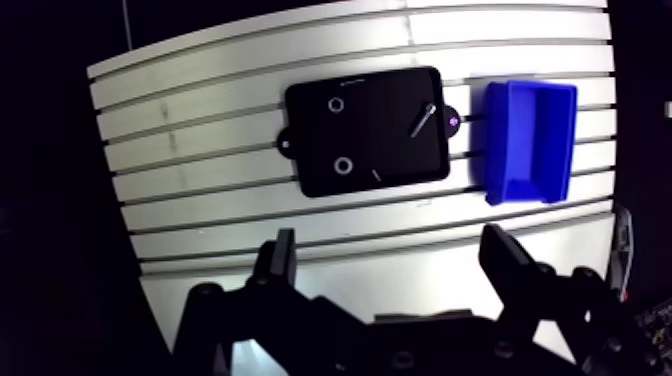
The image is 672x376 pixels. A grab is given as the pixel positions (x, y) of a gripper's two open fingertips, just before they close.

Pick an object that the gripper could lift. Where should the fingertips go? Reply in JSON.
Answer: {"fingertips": [[483, 131], [514, 134]]}

